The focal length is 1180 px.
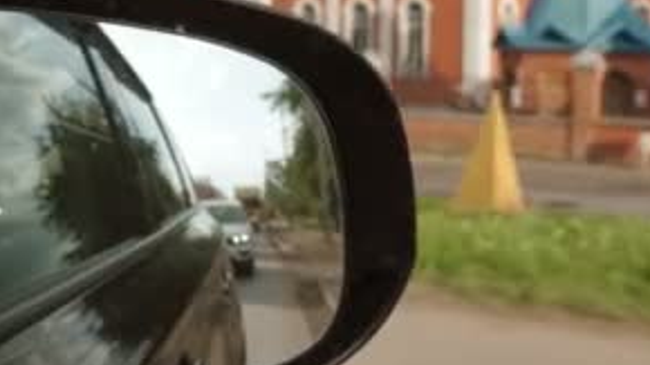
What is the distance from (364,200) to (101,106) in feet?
1.25

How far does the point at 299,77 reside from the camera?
5.05 feet

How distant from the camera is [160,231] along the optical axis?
140cm

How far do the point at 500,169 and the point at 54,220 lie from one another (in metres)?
10.8

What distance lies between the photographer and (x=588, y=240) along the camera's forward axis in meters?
8.18

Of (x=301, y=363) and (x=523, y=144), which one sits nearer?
(x=301, y=363)

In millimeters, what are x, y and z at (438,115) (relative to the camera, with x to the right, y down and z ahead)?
(2464, -1463, 25561)

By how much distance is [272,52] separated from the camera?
150 centimetres

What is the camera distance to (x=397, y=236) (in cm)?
151

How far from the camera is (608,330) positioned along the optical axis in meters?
5.37

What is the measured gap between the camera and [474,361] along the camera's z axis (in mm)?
4842

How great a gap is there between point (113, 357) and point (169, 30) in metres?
0.38

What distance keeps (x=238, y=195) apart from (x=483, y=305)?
480cm

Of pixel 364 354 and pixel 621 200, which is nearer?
pixel 364 354

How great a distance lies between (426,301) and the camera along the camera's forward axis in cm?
617

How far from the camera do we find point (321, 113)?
5.14 feet

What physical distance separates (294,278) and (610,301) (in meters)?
4.65

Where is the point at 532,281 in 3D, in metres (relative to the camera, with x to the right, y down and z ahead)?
(1.14, 0.54, 6.51)

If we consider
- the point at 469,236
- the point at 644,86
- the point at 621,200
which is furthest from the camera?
the point at 644,86

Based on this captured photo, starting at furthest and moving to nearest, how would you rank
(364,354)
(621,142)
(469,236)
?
(621,142)
(469,236)
(364,354)

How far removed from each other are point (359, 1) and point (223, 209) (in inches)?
1361

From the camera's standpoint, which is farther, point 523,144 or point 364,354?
point 523,144

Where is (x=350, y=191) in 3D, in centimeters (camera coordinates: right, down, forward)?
(3, 1, 154)
